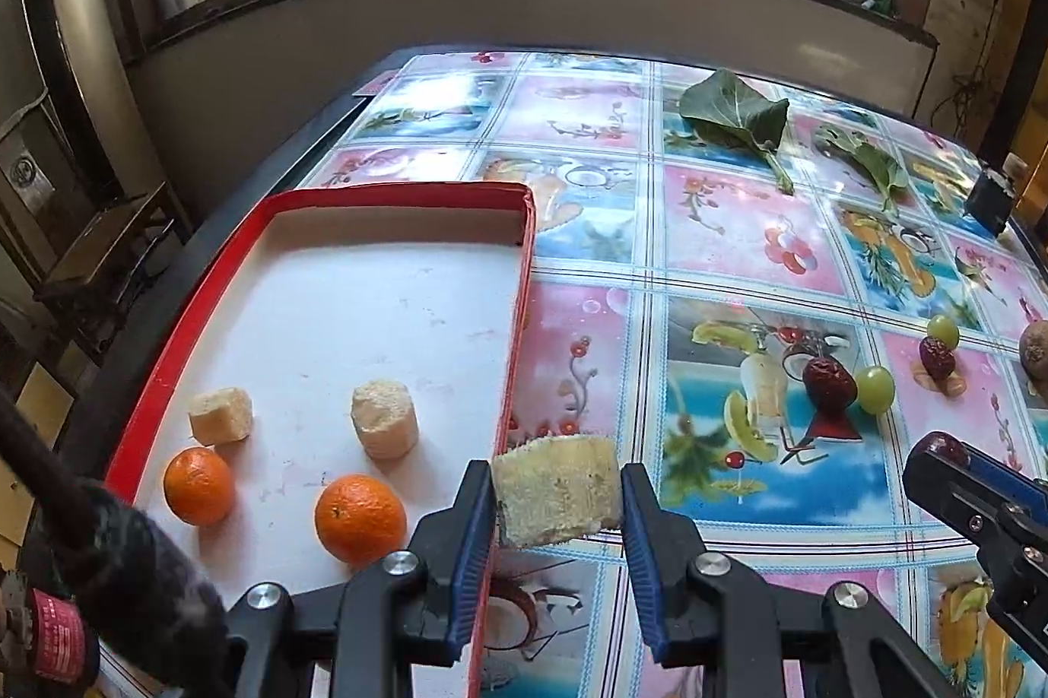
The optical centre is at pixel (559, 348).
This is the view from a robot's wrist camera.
What are the coordinates, in millimeters, of the pale yellow fruit chunk in a camera-centered frame with axes x forward, y right, z down?
(102, 0, 30)
